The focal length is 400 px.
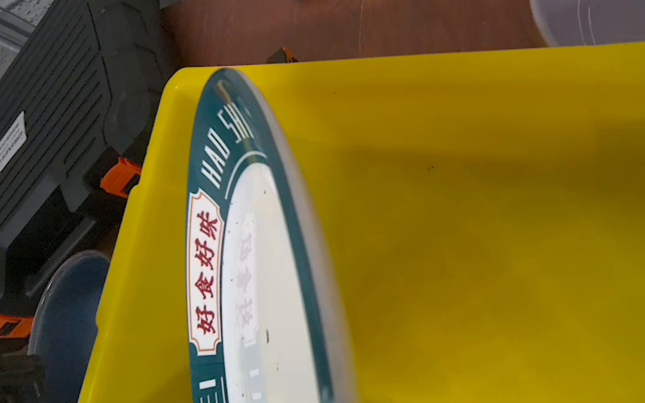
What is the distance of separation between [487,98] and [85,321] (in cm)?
40.3

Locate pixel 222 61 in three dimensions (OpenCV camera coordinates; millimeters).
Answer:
(-100, -133, 425)

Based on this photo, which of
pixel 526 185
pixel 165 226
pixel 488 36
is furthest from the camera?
pixel 165 226

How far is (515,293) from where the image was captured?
0.218m

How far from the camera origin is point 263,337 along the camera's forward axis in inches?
6.84

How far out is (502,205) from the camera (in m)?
0.232

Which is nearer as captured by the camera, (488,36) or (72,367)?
(488,36)

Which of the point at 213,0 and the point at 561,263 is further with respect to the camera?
the point at 213,0

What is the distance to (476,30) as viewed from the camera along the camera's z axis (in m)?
0.272

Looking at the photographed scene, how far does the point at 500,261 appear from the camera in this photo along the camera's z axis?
226 millimetres

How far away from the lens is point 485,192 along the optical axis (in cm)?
23.9

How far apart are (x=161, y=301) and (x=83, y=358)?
16.6 centimetres

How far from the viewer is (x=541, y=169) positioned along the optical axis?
0.735ft

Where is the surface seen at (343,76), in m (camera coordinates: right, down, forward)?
(0.012, -0.060, 0.207)

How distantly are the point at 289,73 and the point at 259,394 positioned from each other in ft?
0.502

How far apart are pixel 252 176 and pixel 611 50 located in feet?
0.465

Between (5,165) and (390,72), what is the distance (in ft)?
1.535

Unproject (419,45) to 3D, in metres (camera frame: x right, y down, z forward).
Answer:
(0.073, -0.110, 0.296)

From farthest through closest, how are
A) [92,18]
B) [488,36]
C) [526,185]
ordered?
1. [92,18]
2. [488,36]
3. [526,185]

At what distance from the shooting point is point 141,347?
0.288 meters

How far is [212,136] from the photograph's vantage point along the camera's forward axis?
0.187 meters

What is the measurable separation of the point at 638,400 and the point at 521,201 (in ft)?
0.352

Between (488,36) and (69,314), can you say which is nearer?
(488,36)
